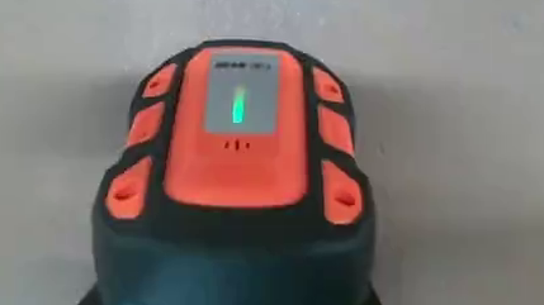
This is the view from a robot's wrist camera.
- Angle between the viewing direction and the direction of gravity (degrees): 11
